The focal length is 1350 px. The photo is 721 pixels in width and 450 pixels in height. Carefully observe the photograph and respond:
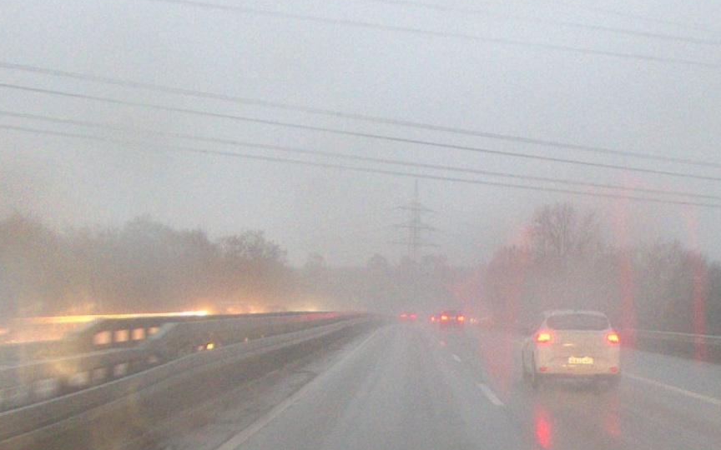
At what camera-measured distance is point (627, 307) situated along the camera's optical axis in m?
24.9

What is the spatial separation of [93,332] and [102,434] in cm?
527

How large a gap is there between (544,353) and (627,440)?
2.17 meters

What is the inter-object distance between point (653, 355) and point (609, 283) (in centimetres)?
151

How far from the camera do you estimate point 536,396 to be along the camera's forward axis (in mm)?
24860

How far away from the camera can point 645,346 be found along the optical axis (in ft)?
81.9

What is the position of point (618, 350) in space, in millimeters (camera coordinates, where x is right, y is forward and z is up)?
(4819, 24799, -2235)

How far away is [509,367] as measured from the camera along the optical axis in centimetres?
2496

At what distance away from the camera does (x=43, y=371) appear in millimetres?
16305

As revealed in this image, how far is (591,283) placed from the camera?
24968mm

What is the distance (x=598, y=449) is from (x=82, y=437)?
44.5ft

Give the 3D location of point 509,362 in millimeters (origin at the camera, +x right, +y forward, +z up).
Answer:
(2789, 25002, -2466)

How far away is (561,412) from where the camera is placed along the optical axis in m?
24.7

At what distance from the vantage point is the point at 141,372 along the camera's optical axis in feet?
53.9

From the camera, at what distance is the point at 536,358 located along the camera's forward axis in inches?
979

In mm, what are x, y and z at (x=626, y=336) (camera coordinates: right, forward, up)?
(4958, 24839, -1984)

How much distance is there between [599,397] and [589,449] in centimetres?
94
